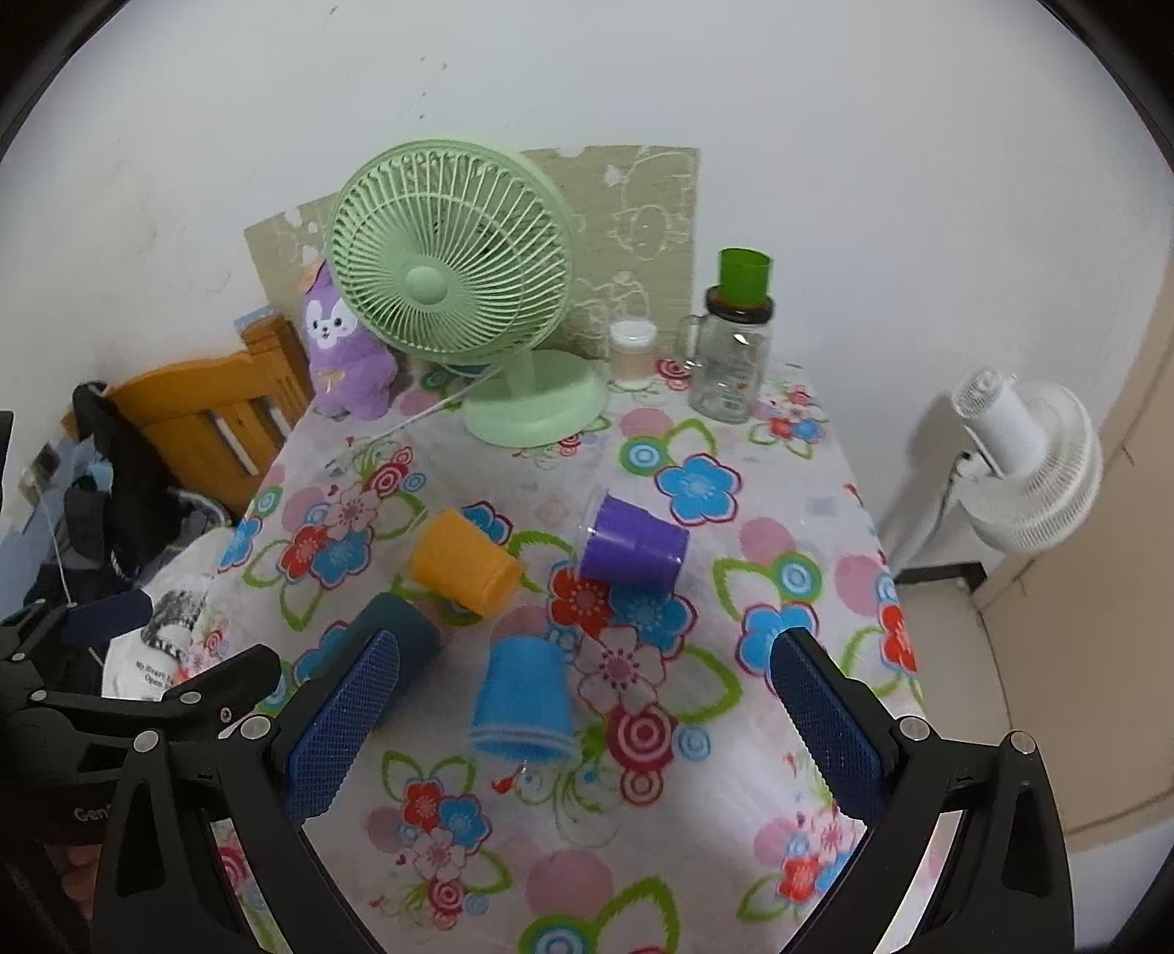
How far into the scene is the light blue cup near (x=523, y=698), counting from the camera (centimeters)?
24.9 cm.
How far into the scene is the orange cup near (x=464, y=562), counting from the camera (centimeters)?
32.4 cm.
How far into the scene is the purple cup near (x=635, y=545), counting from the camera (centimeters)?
32.0 cm.
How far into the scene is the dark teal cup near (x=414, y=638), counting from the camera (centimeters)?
30.1 cm.
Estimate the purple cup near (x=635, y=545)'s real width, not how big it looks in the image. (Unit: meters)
0.070 m.
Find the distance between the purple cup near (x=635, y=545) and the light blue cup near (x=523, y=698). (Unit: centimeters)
13.2 cm.
